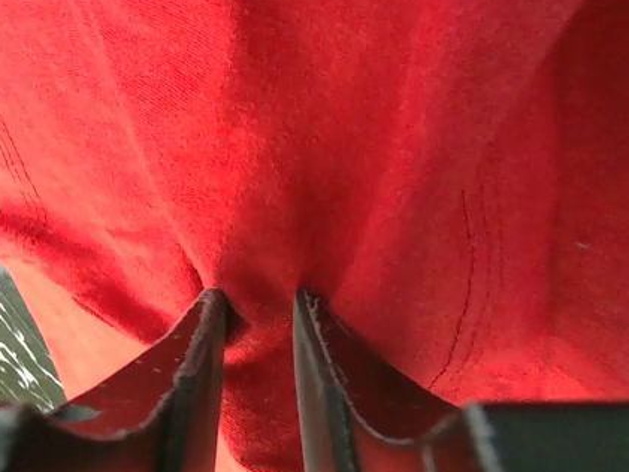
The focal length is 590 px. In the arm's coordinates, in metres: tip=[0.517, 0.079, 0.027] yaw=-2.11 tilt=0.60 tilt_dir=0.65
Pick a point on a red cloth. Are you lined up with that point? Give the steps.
Red cloth: pixel (429, 91)
Going straight down, the gripper lands at: (257, 302)
Gap right in the image ≈ 0.032 m
Gap up in the image ≈ 0.063 m
Image right, in the arm's axes = (cos(yaw), sin(yaw)) = (cos(-2.11), sin(-2.11)) = (-0.513, -0.858)
Image up, in the arm's axes = (-sin(yaw), cos(yaw)) = (0.858, -0.513)
Move = gap right × image right + gap up × image up = 0.032 × (-0.513, -0.858) + 0.063 × (0.858, -0.513) = (0.038, -0.060) m
Goal = tip + move = (0.517, 0.079) + (0.038, -0.060) = (0.555, 0.019) m
Length of the move = √(0.038² + (-0.060)²) = 0.071 m
Lined up (within 0.02 m)? 0.071 ≥ 0.02, so no
